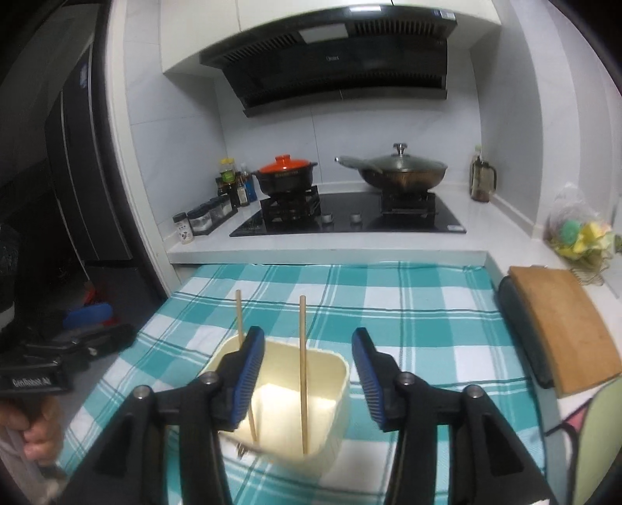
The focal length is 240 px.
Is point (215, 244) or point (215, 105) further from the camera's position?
point (215, 105)

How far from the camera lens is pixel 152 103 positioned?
587 mm

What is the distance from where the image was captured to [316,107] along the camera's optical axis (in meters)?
0.889

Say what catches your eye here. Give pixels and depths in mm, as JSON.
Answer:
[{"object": "holder", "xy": [333, 384], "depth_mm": 279}]

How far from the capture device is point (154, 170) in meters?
0.680

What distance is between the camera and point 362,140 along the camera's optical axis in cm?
92.5

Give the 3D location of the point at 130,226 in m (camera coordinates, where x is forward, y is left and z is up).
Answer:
(0.663, 0.620, 0.148)

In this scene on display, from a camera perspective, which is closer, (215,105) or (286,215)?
(286,215)

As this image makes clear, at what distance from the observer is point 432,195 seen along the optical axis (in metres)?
0.679

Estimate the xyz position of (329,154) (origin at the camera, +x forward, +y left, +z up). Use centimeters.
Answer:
(99.9, -10.4, 52.4)

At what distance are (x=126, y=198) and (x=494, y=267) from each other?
3.538 ft

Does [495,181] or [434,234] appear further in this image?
[495,181]

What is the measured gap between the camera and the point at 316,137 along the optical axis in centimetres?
97.0

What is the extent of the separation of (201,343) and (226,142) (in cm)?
104.5

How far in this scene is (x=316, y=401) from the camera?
0.314 metres

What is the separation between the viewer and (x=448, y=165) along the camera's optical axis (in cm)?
86.4

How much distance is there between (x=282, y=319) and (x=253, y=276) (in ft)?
0.653

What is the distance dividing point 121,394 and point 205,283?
0.398 metres
